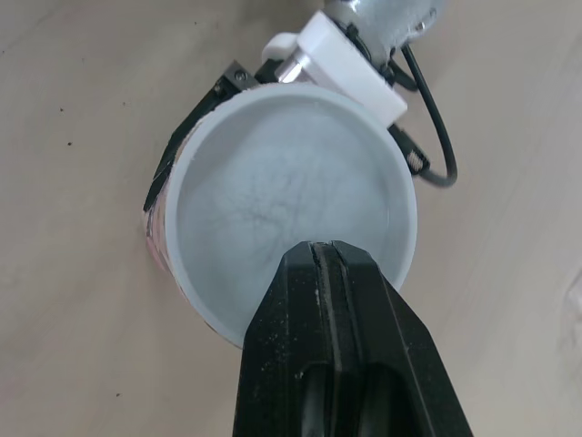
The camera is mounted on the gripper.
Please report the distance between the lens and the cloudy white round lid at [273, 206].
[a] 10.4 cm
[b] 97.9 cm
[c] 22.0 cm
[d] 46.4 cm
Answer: a
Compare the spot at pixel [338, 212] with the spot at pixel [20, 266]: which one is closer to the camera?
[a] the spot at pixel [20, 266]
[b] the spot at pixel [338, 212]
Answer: b
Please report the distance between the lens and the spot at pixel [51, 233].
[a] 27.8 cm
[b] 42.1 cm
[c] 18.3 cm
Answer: c
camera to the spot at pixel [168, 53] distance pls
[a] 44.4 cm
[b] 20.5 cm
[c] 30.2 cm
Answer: b
